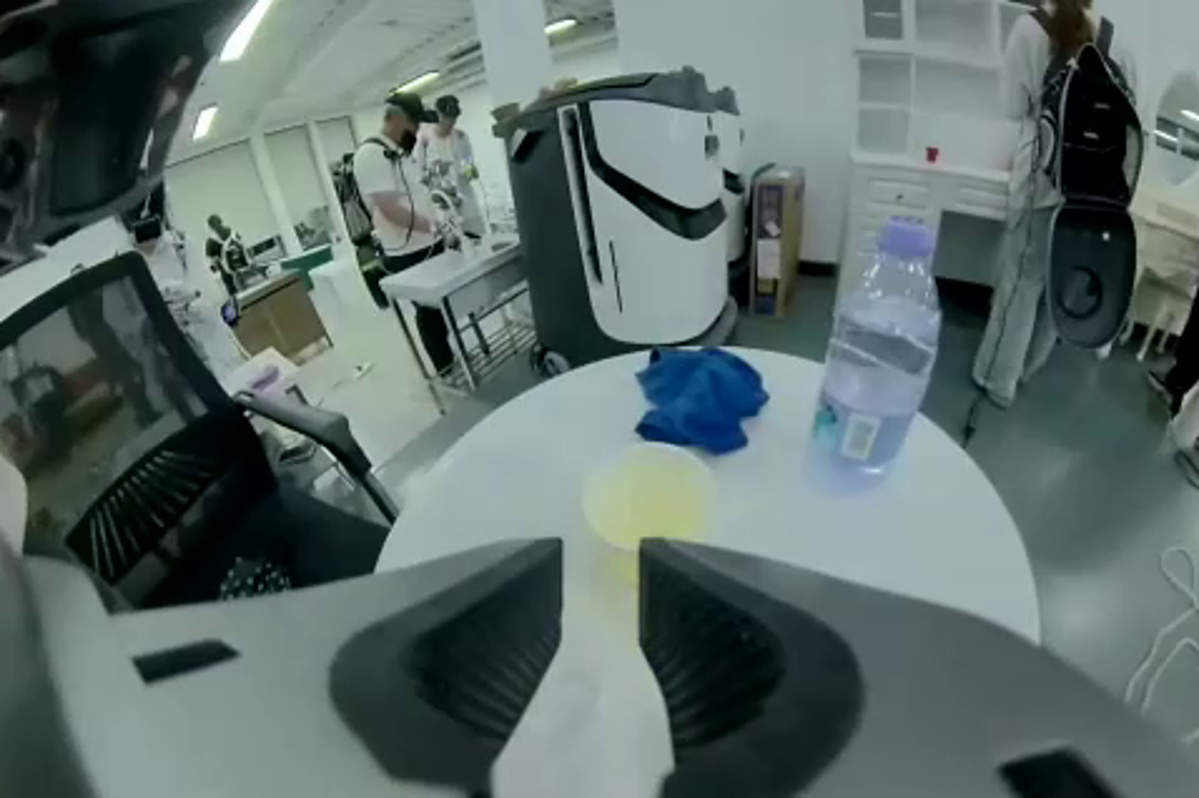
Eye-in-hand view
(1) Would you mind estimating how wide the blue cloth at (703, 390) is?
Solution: ~4.0 inches
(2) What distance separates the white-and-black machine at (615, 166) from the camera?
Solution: ~39.0 inches
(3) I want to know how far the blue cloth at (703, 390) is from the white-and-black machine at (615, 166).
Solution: ~34.5 inches
